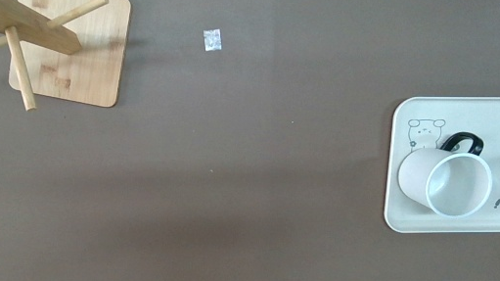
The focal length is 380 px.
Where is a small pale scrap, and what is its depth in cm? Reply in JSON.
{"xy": [212, 36], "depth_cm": 56.1}
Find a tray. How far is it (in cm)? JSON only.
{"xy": [425, 120], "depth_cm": 59.2}
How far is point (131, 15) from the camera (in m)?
0.554
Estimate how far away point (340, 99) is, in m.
0.583
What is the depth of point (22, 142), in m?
0.582
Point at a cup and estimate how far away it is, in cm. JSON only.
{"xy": [447, 181], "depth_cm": 61.2}
